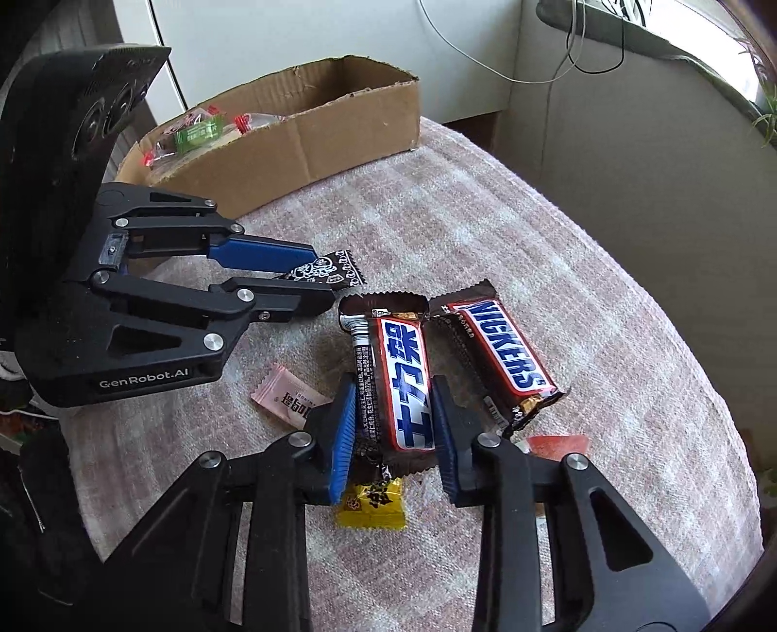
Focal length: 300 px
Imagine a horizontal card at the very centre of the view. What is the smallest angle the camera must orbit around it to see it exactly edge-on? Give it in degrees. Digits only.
62
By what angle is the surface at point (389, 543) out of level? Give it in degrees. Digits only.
0
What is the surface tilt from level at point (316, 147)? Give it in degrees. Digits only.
84
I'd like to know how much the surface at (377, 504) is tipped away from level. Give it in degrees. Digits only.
7
